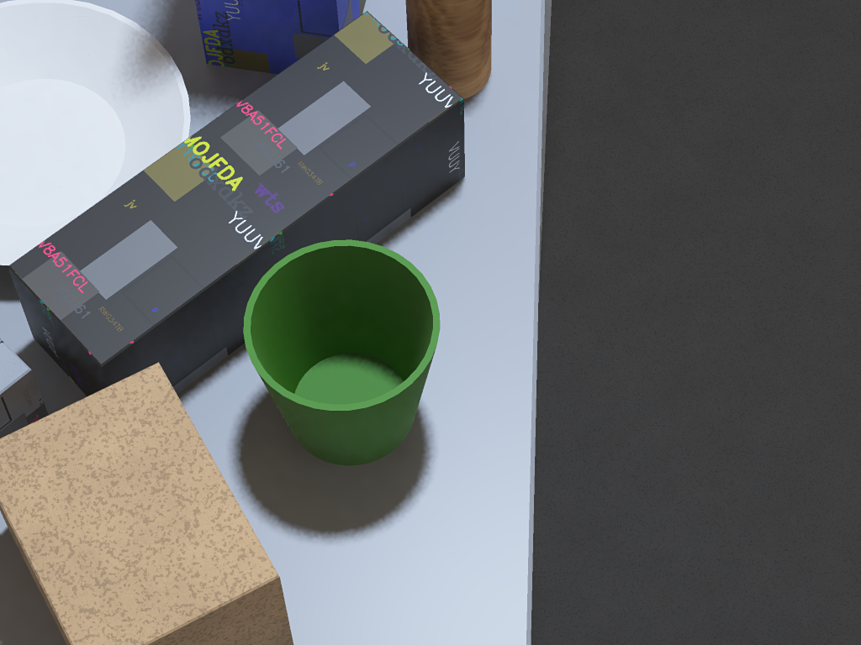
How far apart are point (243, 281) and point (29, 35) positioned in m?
0.20

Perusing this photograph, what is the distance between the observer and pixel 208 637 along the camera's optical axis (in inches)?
34.93

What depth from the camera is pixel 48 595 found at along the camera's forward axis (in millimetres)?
873

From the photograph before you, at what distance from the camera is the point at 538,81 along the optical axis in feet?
3.56

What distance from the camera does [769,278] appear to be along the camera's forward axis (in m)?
2.08

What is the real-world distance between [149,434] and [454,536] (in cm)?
14.6

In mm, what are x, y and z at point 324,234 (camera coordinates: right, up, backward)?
(-48, 40, -996)

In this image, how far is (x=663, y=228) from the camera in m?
2.11

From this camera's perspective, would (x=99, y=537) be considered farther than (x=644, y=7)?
No

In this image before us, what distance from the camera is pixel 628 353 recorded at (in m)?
2.04

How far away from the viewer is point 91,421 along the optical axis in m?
0.91

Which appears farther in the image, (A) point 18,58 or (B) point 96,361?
(A) point 18,58

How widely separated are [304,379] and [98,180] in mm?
149

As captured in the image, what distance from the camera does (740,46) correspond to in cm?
221.6

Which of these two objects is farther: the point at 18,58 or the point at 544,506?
the point at 544,506

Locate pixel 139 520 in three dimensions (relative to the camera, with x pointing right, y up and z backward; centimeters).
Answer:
(-11.7, -8.0, -88.8)

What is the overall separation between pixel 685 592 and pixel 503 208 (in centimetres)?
94.4
